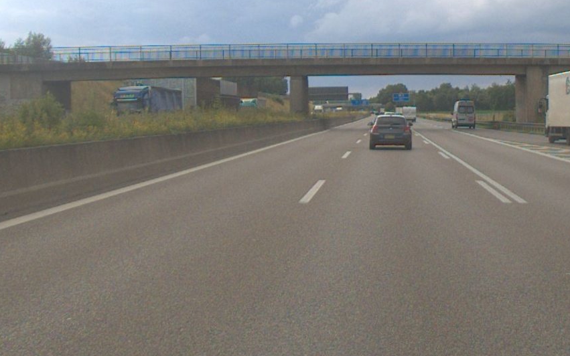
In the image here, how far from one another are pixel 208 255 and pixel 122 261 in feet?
2.96

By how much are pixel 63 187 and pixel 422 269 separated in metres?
10.5

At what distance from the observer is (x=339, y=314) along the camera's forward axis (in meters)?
8.30

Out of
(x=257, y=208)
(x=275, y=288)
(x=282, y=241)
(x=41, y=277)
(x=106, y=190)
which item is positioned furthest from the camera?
(x=106, y=190)

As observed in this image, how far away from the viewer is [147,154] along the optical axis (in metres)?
26.5

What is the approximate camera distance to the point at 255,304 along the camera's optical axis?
28.8 ft

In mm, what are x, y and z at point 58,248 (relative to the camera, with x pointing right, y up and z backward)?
(-2549, -755, -12787)

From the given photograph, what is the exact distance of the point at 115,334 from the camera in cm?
776

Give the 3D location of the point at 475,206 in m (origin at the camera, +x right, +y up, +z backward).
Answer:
(3.11, -0.46, -17.54)

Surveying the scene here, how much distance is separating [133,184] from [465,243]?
1256 cm

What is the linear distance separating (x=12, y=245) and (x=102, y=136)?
11783 mm

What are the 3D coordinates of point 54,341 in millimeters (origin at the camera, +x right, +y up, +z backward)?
(-1542, -1049, -7640)

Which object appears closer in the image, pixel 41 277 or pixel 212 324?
pixel 212 324

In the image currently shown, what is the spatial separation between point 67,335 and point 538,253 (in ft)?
18.7

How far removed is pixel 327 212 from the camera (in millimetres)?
16865

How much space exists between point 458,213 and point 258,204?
3.78 m

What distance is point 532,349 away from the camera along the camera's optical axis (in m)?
6.96

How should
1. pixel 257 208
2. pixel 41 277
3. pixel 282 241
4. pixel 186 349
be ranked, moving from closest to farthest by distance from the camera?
pixel 186 349 < pixel 41 277 < pixel 282 241 < pixel 257 208

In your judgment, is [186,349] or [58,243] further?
[58,243]

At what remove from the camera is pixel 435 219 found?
15.6 meters

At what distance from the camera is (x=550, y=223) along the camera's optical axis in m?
15.0

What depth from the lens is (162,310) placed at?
8.70 meters
